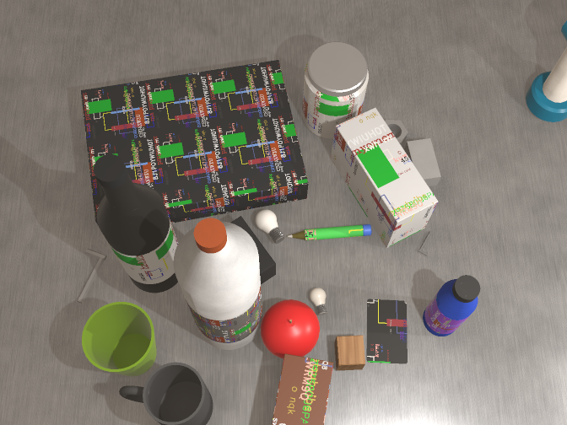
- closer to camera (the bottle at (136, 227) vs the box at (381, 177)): bottle
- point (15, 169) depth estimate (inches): 41
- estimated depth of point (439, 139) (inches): 42
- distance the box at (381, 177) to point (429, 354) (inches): 10
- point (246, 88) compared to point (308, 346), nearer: point (308, 346)
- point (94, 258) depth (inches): 39
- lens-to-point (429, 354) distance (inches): 37
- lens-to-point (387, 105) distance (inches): 43
